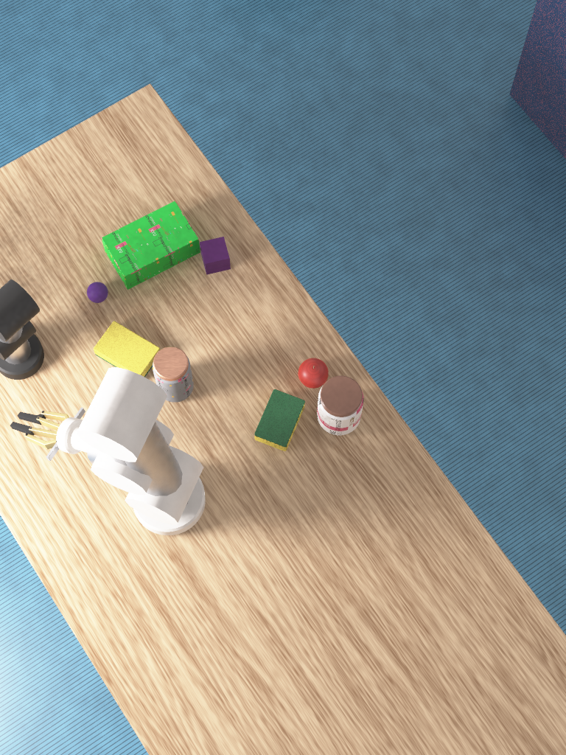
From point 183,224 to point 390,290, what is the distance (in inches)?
40.41

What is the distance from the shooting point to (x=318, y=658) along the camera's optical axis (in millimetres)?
2390

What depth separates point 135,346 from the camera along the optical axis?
2579 millimetres

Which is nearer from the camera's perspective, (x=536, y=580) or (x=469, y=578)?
(x=469, y=578)

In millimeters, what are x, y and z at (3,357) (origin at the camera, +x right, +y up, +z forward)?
(-529, 37, 2462)

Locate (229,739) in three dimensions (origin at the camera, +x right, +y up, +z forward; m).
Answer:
(-0.096, -0.651, 2.337)

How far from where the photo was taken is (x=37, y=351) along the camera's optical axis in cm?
256.9

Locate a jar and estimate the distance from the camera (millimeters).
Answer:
[173, 373], 2452 millimeters

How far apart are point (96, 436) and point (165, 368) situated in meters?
0.440

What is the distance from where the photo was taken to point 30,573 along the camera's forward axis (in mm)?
3254

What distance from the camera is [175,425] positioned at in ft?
8.369

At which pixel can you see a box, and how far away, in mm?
(151, 245), 2622 mm

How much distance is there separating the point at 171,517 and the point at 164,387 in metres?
0.277

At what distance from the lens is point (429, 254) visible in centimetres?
357.4

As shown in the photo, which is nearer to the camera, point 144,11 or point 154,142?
point 154,142

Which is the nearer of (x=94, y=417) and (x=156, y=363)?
(x=94, y=417)

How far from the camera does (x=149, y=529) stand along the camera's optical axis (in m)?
2.467

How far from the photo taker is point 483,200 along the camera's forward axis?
11.927 ft

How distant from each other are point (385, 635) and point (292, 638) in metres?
0.172
